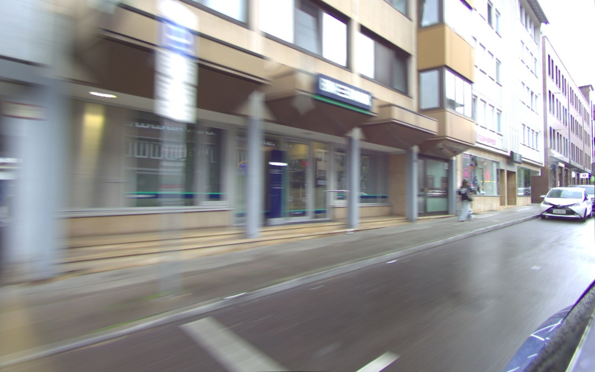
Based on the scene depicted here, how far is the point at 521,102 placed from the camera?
805 inches

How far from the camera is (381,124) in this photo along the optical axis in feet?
29.9

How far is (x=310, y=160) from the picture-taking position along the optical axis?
9408 millimetres

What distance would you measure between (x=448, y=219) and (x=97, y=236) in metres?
11.6

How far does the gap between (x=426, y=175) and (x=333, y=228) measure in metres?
6.03

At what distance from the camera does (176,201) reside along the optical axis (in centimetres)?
767

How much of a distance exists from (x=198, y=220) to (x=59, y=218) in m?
2.52

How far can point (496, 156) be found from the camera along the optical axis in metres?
17.2

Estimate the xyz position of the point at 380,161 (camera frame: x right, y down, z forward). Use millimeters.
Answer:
(3469, -825, 12352)

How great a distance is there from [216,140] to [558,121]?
3558cm

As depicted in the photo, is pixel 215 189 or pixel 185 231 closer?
pixel 185 231

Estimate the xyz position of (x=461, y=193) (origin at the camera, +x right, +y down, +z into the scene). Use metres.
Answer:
(6.75, 0.43, 12.37)

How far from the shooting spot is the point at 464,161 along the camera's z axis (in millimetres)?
14421

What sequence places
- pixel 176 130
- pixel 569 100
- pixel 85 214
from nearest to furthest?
1. pixel 85 214
2. pixel 176 130
3. pixel 569 100

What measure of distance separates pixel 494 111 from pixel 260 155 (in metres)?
16.3

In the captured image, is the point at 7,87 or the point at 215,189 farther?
the point at 215,189

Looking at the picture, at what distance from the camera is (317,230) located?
8.18 m

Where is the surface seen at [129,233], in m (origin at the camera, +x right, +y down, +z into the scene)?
(-3.13, 0.95, 5.88)

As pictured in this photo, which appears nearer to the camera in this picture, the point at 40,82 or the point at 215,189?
the point at 40,82

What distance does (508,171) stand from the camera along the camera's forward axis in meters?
18.9

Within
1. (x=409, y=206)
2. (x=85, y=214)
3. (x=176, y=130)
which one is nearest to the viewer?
(x=85, y=214)

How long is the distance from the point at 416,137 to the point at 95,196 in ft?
30.4

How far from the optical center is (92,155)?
18.9 feet
